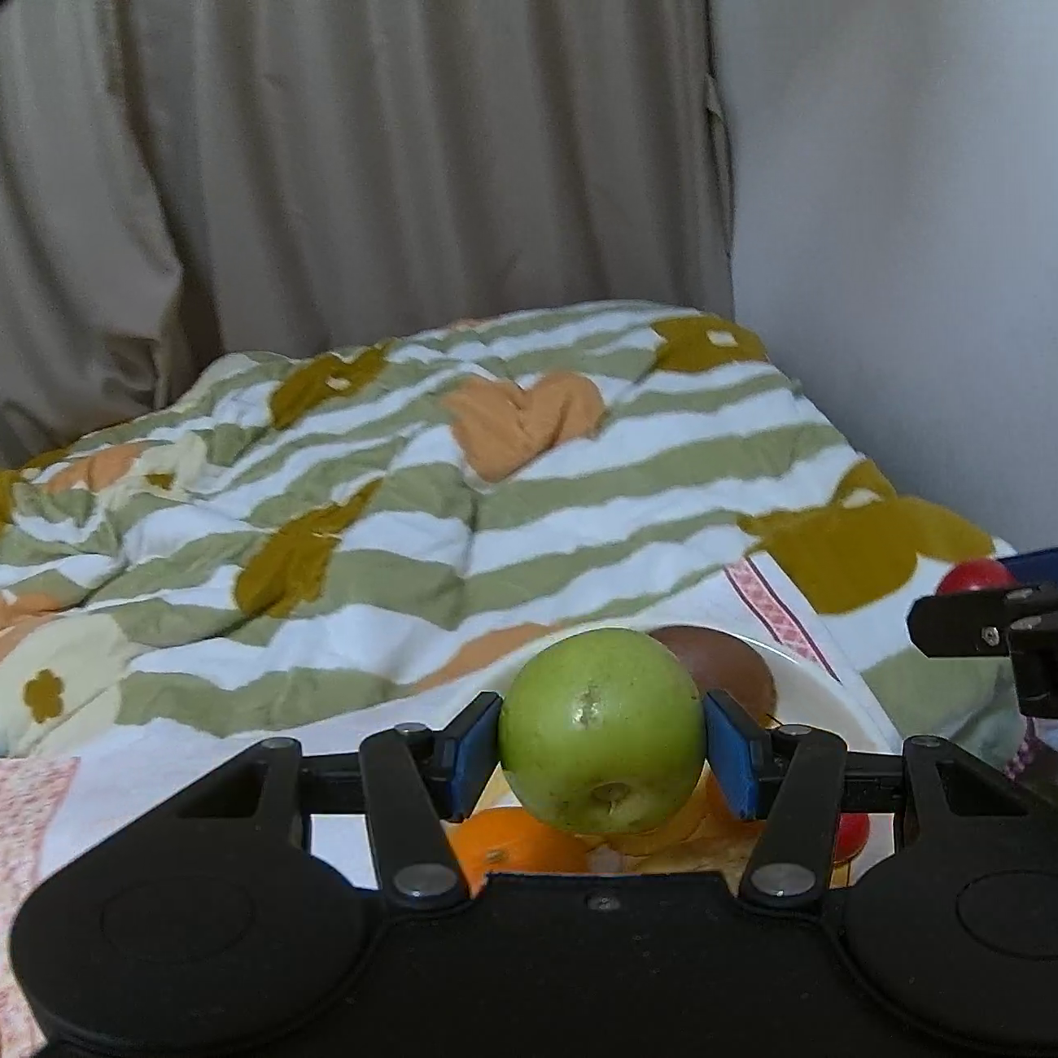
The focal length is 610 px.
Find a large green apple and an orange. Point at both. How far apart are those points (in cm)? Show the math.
Large green apple: pixel (600, 725), depth ≈ 12.4 cm
Orange: pixel (500, 839), depth ≈ 19.0 cm
Offset across the image ≈ 6.8 cm
Depth offset = 19.0 - 12.4 = 6.6 cm
Total distance = √(offset across the image² + depth offset²) = √(6.8² + 6.6²) = 9.5 cm
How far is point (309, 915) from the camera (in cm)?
5.1
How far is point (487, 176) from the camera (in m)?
1.01
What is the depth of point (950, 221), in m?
0.58
